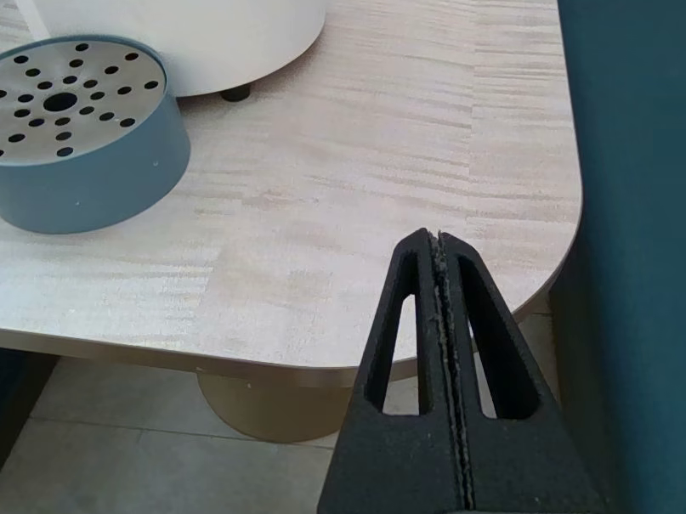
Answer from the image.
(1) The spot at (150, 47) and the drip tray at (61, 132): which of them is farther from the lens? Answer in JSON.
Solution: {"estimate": "spot at (150, 47)"}
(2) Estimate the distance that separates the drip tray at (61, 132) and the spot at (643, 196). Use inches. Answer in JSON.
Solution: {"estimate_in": 28.1}
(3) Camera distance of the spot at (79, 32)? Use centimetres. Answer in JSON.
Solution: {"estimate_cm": 34.1}
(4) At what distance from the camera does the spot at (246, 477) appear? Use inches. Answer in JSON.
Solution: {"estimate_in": 33.6}
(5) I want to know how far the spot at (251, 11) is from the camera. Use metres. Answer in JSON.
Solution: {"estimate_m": 0.342}
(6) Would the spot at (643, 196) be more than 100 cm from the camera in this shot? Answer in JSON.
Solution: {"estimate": false}
